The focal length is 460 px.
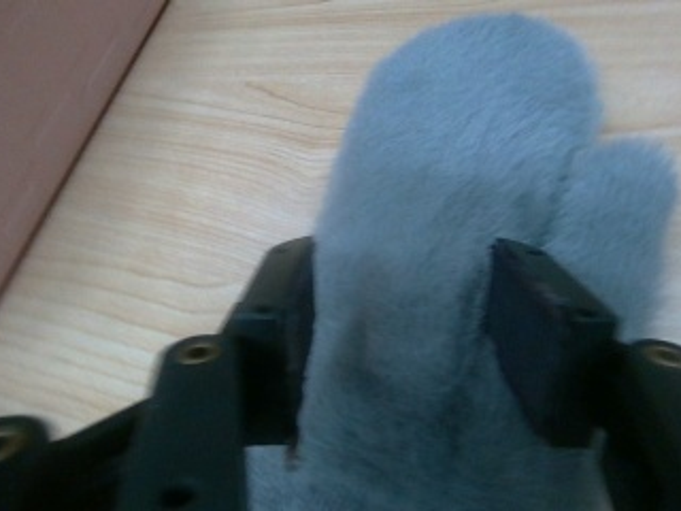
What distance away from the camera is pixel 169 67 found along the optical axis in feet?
0.770

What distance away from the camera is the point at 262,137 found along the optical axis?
0.195 meters

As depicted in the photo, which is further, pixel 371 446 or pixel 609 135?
pixel 609 135

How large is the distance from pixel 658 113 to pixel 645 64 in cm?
2.3

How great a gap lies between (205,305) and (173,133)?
0.091 meters

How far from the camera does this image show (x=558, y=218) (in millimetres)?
103

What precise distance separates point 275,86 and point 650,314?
17.0 cm

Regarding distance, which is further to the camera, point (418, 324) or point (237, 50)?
point (237, 50)

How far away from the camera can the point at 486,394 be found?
91mm

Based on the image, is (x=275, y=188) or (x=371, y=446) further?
(x=275, y=188)

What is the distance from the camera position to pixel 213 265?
17.2 centimetres

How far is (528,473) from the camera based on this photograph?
8.2 cm

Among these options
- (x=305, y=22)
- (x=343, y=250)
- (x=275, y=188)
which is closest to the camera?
(x=343, y=250)

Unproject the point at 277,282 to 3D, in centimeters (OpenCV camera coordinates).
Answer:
(-1.1, 0.5, 8.4)

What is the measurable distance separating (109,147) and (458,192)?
176mm

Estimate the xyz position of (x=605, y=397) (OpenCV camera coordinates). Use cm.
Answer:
(3.9, 2.1, 6.7)

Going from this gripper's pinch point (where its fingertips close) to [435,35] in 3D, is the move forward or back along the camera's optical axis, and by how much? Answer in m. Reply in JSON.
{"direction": "forward", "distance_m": 0.038}

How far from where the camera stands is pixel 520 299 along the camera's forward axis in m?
0.083

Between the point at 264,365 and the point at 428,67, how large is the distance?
11.0 cm

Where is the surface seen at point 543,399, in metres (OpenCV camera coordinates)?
(0.031, 0.022, 0.070)

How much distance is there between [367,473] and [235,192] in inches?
5.01

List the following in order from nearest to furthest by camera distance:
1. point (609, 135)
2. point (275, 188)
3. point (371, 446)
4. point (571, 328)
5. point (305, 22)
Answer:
1. point (571, 328)
2. point (371, 446)
3. point (609, 135)
4. point (275, 188)
5. point (305, 22)

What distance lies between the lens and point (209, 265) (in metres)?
0.172

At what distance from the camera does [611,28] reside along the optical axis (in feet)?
0.564

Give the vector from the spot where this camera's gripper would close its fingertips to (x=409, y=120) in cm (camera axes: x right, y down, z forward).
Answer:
(0.7, -4.7, 1.9)

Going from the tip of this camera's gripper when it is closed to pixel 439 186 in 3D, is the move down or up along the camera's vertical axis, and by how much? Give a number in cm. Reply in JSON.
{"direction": "up", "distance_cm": 2.6}

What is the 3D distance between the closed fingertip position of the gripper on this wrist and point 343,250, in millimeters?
16
